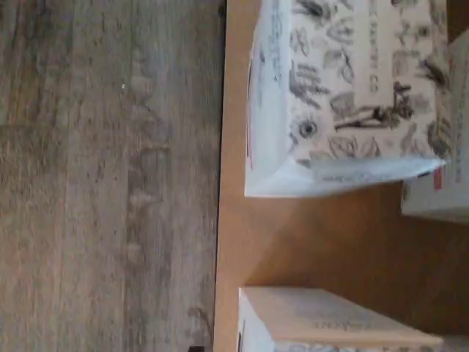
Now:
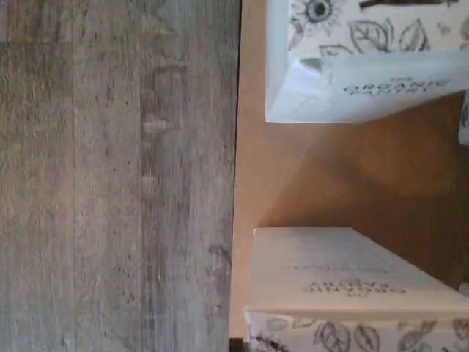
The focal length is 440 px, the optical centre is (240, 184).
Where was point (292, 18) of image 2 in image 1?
[290, 134]
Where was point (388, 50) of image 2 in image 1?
[354, 156]
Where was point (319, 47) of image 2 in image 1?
[309, 152]
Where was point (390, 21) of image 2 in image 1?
[355, 138]
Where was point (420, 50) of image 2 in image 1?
[375, 157]
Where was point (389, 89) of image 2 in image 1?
[353, 178]
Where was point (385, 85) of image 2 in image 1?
[350, 176]
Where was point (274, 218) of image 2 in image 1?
[252, 280]
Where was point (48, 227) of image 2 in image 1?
[35, 295]
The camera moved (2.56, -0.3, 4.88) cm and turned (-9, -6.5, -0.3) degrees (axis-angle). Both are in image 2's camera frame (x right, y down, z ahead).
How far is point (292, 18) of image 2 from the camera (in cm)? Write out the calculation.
Match in image 1: (290, 134)
Lens distortion: small
With the camera's turn undone = (290, 134) rotated by (9, 6.5, 0.3) degrees = (344, 61)
Shift in x = 344 - 292 = 52 px
Pixels from centre = 344 - 240 = 104 px
Depth = (focal length * move right - pixels from centre * move ahead) / shift = (440 * 2.56 - 104 * 4.88) / 52 = (1126.4 - 507.52) / 52 = 618.88 / 52 = 11.9 cm
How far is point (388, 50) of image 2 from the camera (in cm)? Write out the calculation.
Match in image 1: (354, 156)
Lens distortion: small
With the camera's turn undone = (354, 156) rotated by (9, 6.5, 0.3) degrees = (413, 84)
Shift in y = 84 - 50 = 34 px
Pixels from centre = 84 - 184 = -100 px
Depth = (focal length * move down - pixels from centre * move ahead) / shift = (440 * (-0.3) - (-100) * 4.88) / 34 = (-132 - (-488)) / 34 = 356 / 34 = 10.5 cm
